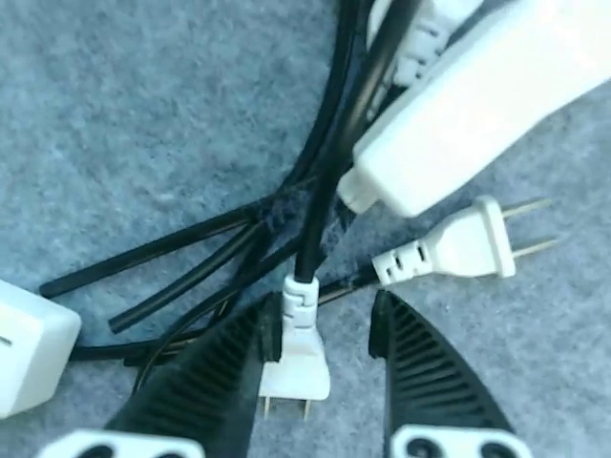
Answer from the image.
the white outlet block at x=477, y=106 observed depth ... 98 millimetres.
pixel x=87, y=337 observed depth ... 139 millimetres.
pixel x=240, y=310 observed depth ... 112 millimetres.
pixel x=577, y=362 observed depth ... 136 millimetres.
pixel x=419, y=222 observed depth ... 132 millimetres.
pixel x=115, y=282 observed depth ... 137 millimetres.
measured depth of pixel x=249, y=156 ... 131 millimetres.
